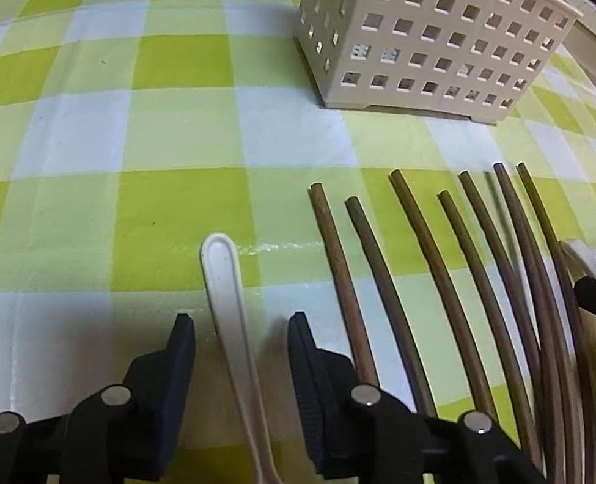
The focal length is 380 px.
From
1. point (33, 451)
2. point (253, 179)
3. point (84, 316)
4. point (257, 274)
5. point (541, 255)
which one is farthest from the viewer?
point (541, 255)

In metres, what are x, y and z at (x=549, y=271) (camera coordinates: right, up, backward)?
(0.147, -0.018, -0.184)

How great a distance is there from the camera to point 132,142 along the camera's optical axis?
160 millimetres

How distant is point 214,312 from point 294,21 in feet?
0.709

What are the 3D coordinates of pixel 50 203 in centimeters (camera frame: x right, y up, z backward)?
(-10.5, 1.7, -13.6)

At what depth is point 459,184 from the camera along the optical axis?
19.4 cm

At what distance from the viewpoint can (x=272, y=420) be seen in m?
0.120

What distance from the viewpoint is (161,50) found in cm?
19.7

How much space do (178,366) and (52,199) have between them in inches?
4.01

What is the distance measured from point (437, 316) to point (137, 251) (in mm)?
127

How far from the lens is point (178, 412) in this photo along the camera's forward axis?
3.25 inches

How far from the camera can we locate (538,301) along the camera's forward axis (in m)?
0.167

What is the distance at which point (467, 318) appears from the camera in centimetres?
15.6

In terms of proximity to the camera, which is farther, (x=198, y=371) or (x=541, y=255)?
(x=541, y=255)

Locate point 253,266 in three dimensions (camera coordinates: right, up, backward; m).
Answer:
(-0.017, -0.009, -0.145)

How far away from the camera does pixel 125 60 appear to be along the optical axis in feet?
0.614

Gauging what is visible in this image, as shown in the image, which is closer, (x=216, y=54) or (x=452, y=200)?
(x=452, y=200)

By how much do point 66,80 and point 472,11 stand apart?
224 millimetres

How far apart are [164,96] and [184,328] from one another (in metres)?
0.130

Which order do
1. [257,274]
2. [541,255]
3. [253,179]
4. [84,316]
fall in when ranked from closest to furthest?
1. [84,316]
2. [257,274]
3. [253,179]
4. [541,255]

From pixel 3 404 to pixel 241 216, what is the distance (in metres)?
0.122

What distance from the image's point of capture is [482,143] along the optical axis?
0.719 ft

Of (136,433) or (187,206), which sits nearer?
(136,433)
